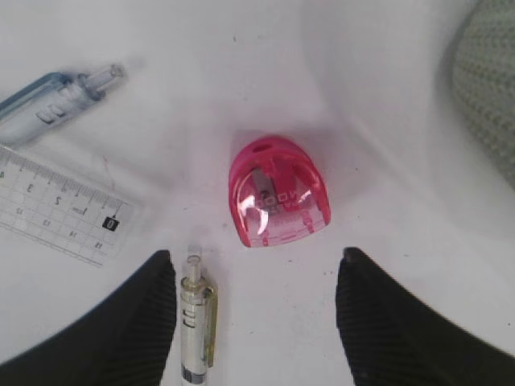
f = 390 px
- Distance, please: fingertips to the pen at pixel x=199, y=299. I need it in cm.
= 5.8
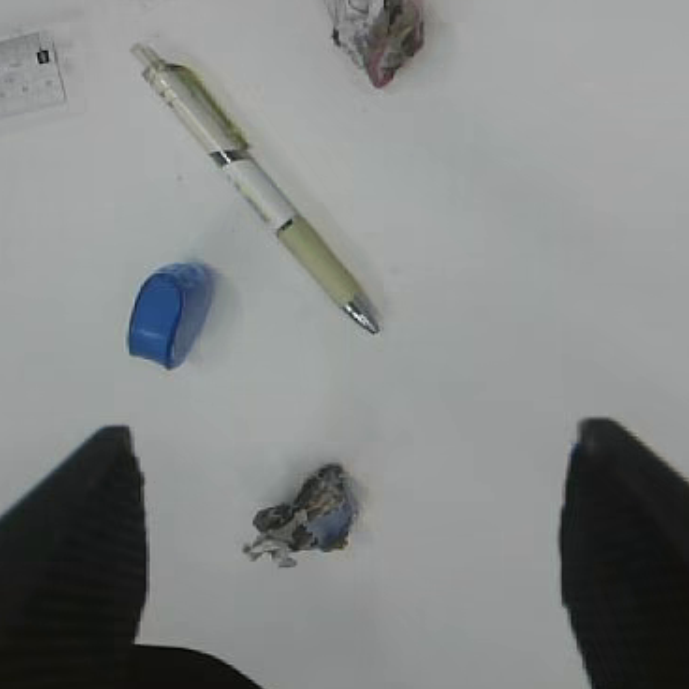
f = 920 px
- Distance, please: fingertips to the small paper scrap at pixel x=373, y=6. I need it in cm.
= 26.2
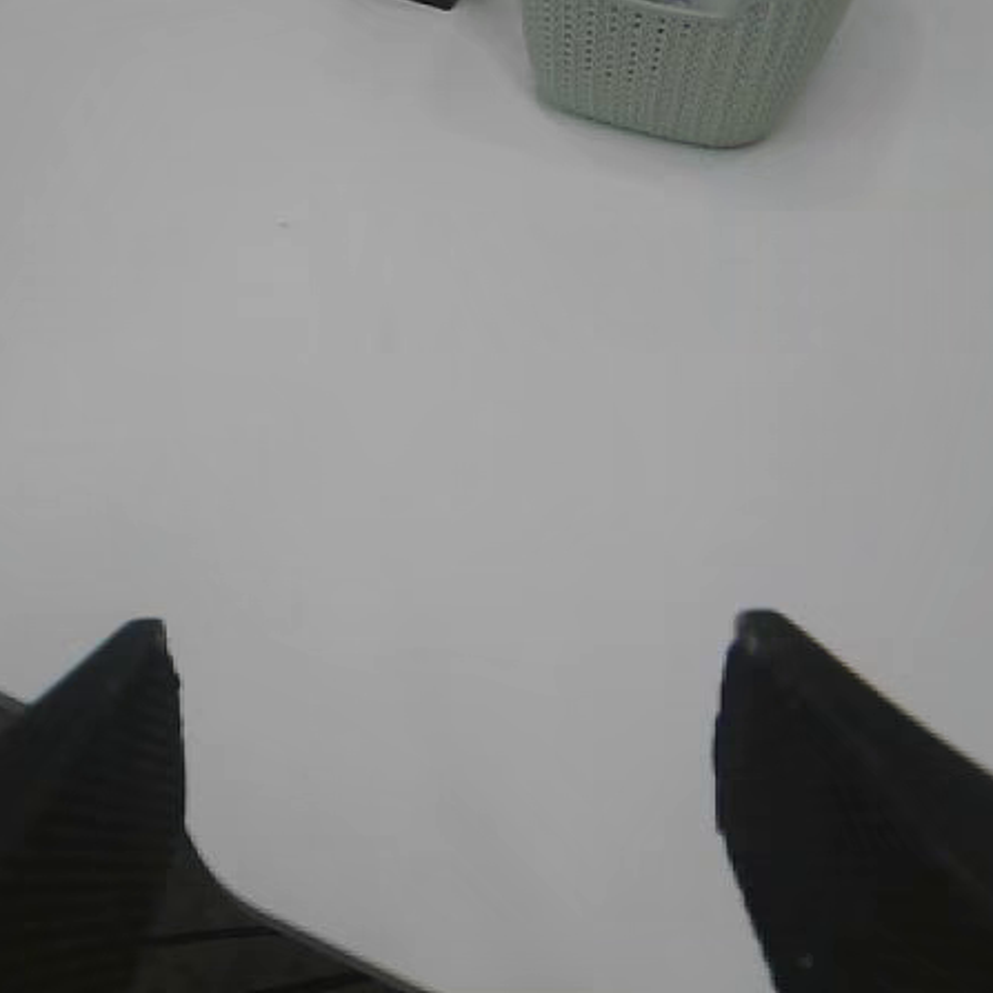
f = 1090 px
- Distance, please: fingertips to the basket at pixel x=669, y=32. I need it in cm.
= 41.4
